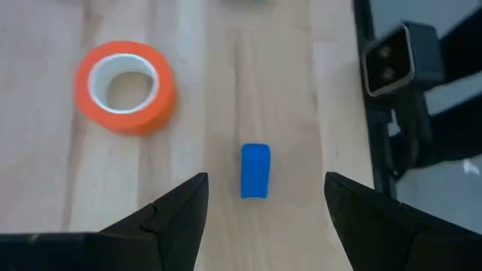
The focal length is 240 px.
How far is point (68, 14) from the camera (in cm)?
18.9
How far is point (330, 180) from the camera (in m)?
0.101
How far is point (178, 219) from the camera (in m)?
0.070
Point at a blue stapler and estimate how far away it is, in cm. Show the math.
Position in the image: (254, 171)
Edge pixels: (255, 143), (255, 198)
Apparent span = 198 - 143 = 55 px
True span ≈ 3.8 cm
Distance from the camera = focal length × true span / apparent span = 240 × 3.8 / 55 = 16.6 cm
